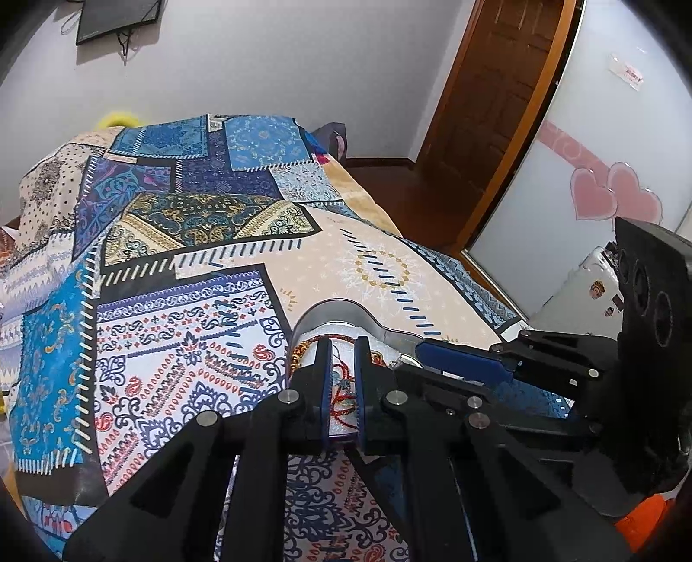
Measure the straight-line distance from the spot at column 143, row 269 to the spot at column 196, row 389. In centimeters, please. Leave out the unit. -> 12
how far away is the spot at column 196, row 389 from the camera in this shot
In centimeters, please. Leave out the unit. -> 15
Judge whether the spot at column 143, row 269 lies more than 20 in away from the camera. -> No.
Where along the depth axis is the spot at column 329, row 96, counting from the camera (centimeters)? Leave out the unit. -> 129
